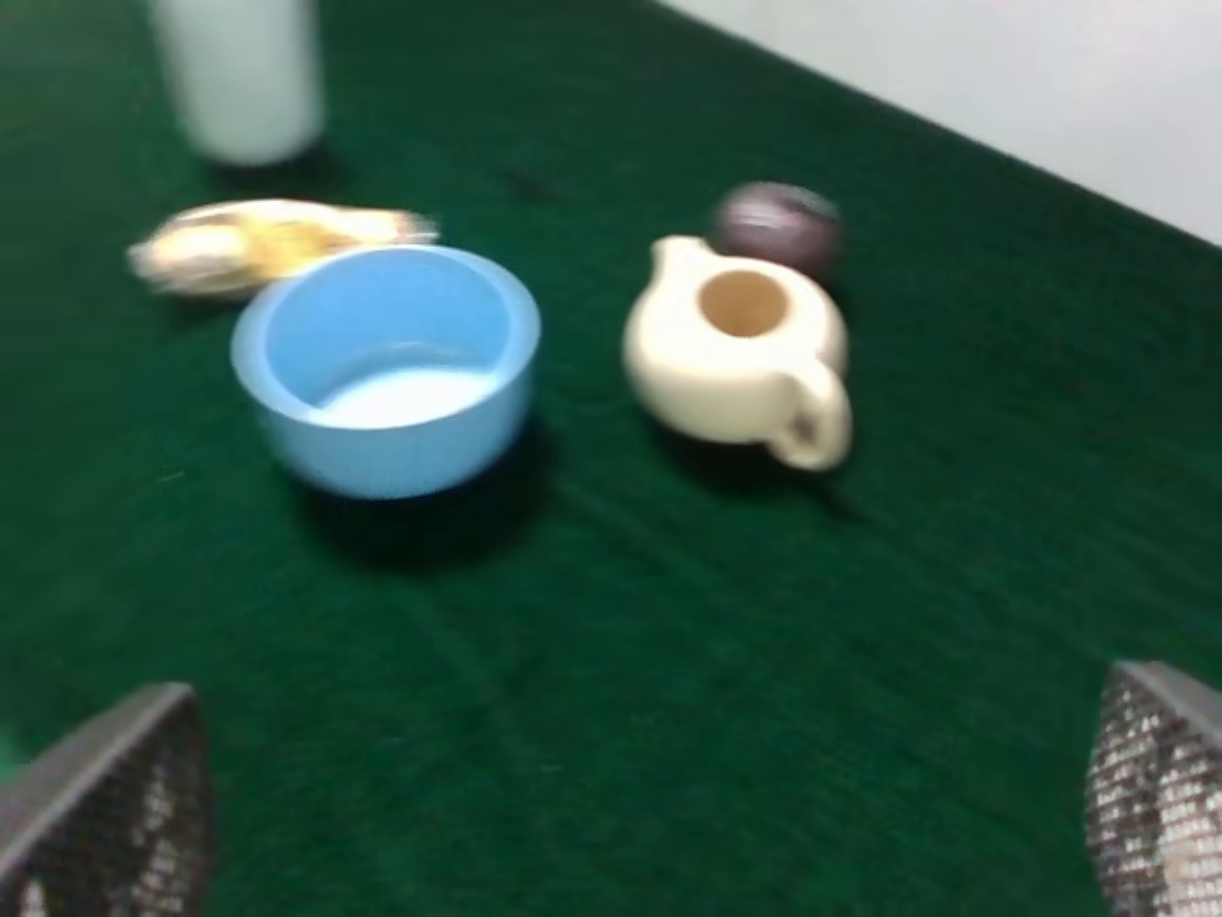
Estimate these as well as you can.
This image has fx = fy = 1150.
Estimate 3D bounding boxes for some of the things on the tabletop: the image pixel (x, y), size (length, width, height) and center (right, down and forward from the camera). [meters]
- cream toy teapot: [718, 348], [0.100, 0.098, 0.057], [0.058, -0.045, 0.513] m
- blue bowl: [400, 371], [0.129, 0.116, 0.055], [-0.092, -0.035, 0.499] m

